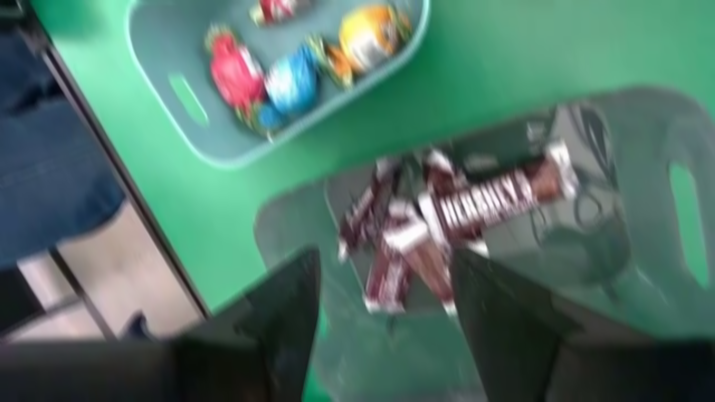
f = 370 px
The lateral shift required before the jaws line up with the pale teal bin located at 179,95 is 12 cm to the left.
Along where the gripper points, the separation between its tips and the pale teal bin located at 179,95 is 14 cm.
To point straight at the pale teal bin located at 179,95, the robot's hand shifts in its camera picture up.
